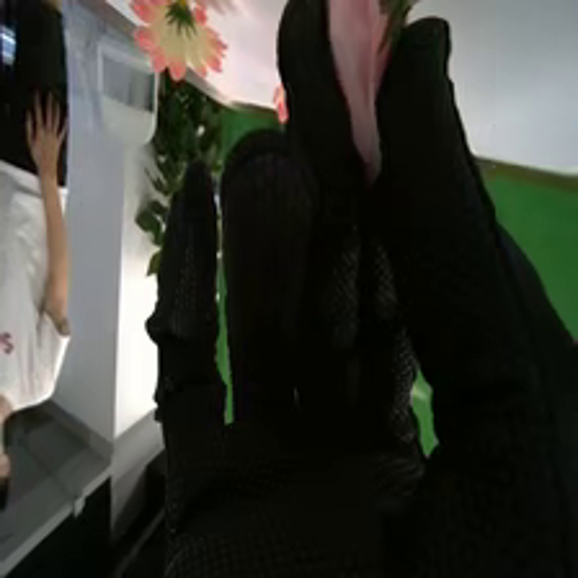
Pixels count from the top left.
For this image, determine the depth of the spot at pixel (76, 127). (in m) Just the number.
2.47
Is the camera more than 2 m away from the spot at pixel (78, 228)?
yep
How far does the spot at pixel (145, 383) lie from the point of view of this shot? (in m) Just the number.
2.94
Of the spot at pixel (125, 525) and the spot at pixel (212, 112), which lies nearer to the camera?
spot at pixel (212, 112)
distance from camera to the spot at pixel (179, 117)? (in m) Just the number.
2.54
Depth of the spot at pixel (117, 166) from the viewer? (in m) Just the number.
2.42
